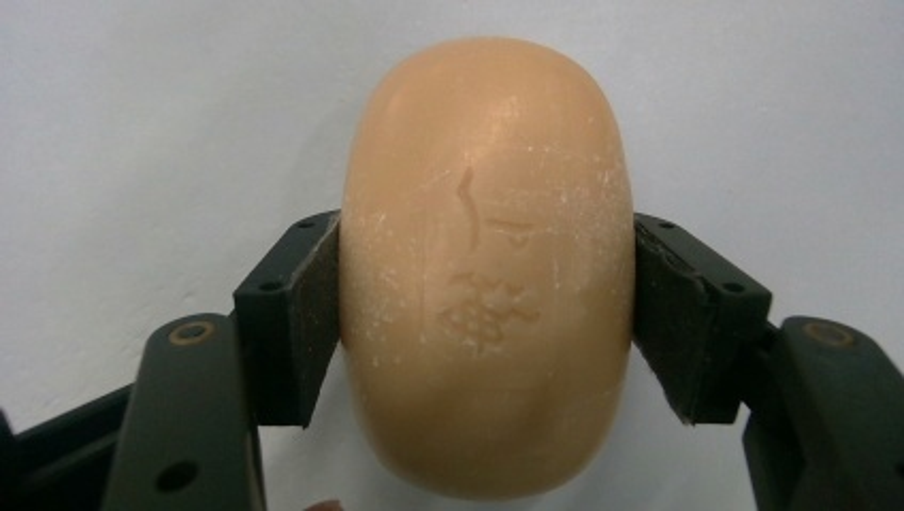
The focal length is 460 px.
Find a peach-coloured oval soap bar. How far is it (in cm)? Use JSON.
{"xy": [487, 231], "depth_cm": 7.2}
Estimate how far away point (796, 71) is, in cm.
12.3
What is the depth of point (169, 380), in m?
0.060
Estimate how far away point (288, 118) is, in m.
0.122
